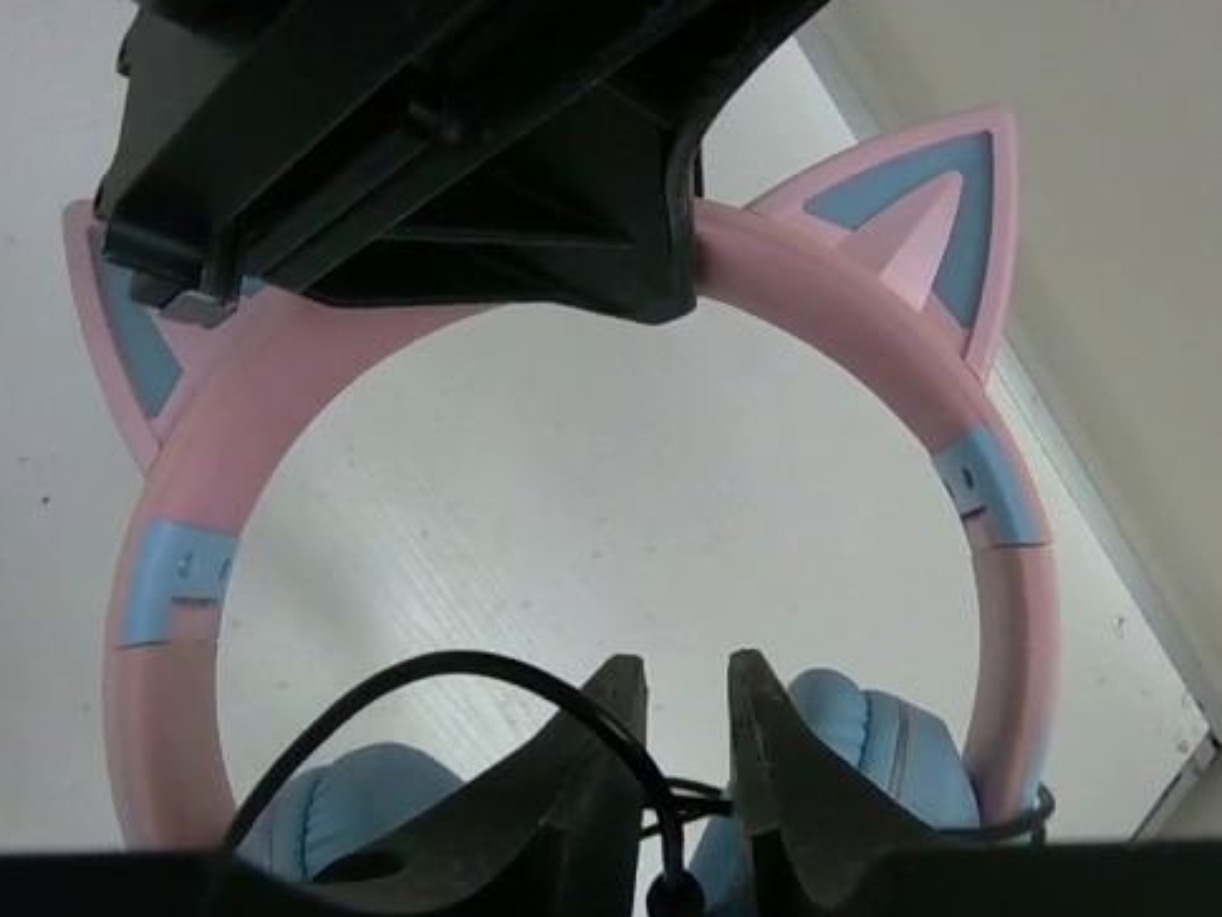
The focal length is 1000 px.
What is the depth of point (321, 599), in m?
0.449
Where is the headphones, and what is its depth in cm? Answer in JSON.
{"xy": [877, 253], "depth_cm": 17.7}
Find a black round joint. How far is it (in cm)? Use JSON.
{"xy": [675, 905], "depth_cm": 15.8}
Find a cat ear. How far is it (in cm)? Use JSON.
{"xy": [915, 203], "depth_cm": 17.8}
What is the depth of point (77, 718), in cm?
40.1
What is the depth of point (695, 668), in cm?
53.0
